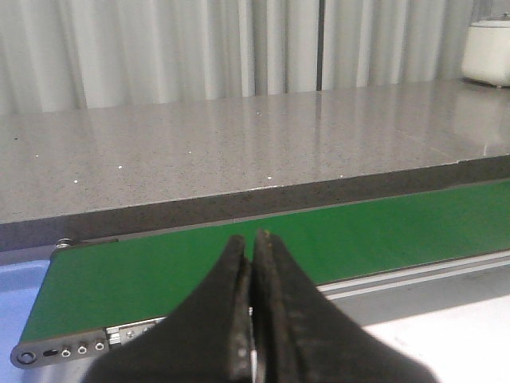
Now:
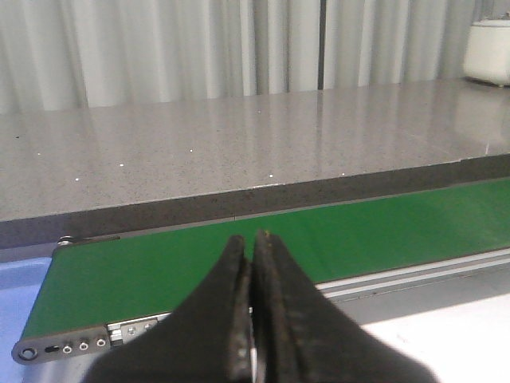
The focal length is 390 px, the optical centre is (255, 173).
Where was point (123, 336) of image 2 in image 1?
[121, 339]
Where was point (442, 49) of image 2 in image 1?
[441, 49]
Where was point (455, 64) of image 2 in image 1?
[454, 64]
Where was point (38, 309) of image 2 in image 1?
[37, 313]
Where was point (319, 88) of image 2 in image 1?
[318, 89]
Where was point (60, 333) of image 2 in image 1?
[58, 337]
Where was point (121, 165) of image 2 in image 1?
[120, 167]
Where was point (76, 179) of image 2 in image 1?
[75, 181]
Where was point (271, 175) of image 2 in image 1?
[269, 177]
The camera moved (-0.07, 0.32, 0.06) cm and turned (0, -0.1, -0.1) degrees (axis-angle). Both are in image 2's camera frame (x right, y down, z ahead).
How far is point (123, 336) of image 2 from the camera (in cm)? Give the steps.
In image 1: (121, 339)
Lens distortion: small
Corrected for the turn = (121, 339) rotated by (0, 0.1, 0.1) degrees = (121, 339)
Parallax in y = 339 - 336 = 3 px, too small to triangulate
Depth by eye ≈ 37.0 cm
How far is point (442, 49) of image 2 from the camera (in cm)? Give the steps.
In image 1: (441, 49)
Lens distortion: small
Corrected for the turn = (441, 49) rotated by (0, 0.1, 0.1) degrees = (442, 49)
Parallax in x = 442 - 442 = 0 px, too small to triangulate
Depth by eye ≈ 131.0 cm
